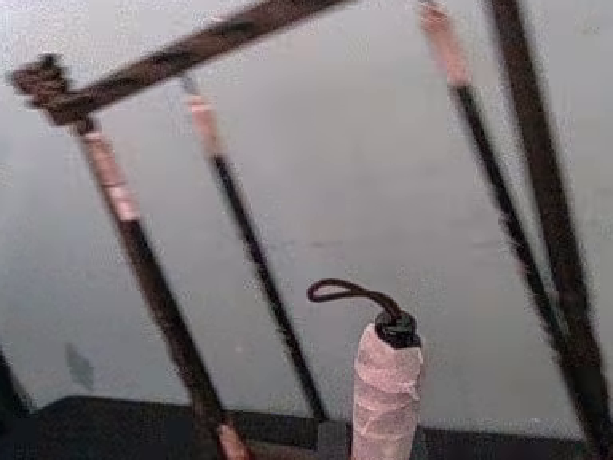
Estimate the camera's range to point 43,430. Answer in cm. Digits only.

81.7

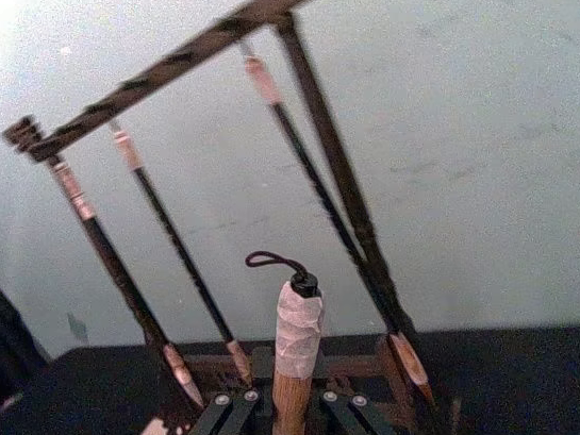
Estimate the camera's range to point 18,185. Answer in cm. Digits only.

66.1

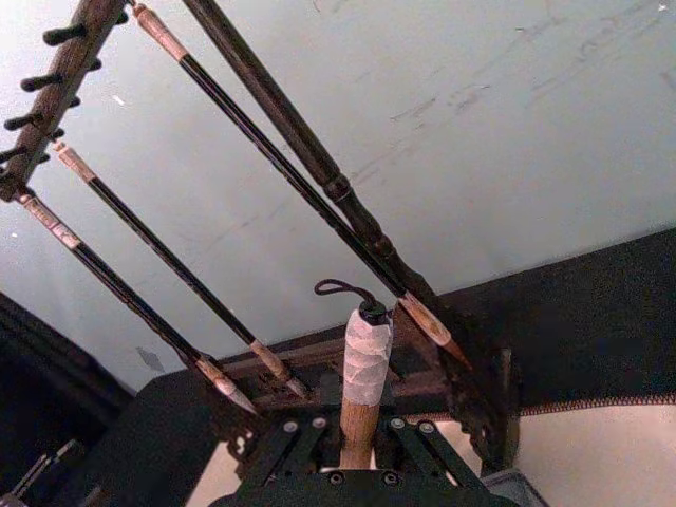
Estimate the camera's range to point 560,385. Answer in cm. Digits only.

27.7

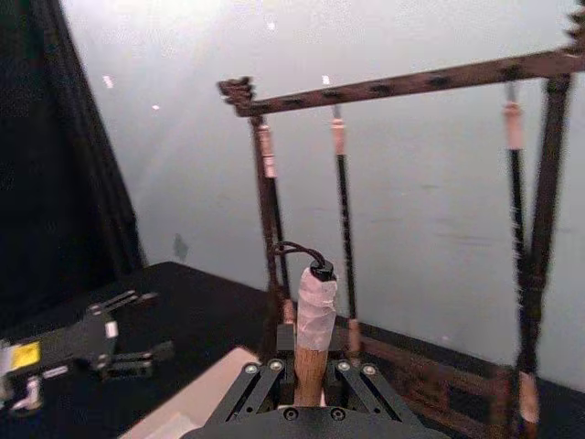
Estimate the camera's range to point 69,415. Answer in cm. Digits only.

45.7

